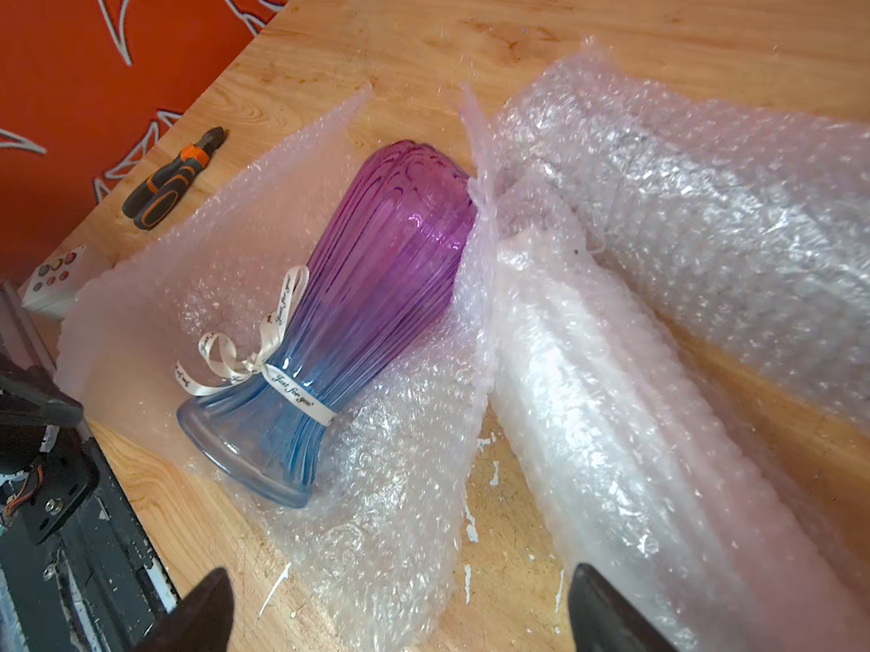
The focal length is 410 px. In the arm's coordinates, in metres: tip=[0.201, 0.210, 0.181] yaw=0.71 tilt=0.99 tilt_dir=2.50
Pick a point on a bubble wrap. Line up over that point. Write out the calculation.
Bubble wrap: at (802, 234)
Spot straight below the gripper: (496, 589)
Offset right in the picture ≈ 0.149 m
Offset up in the picture ≈ 0.121 m
Picture right, in the arm's axes = (cos(yaw), sin(yaw)) = (cos(0.71), sin(0.71)) = (0.758, 0.652)
Picture up, in the arm's axes = (-sin(yaw), cos(yaw)) = (-0.652, 0.758)
Move = offset right × picture right + offset up × picture up = 0.149 × (0.758, 0.652) + 0.121 × (-0.652, 0.758) = (0.034, 0.189) m
Goal = tip + move = (0.201, 0.210) + (0.034, 0.189) = (0.235, 0.399) m
Length of the move = √(0.034² + 0.189²) = 0.192 m
Already lined up (within 0.02 m)? 0.192 ≥ 0.02, so no
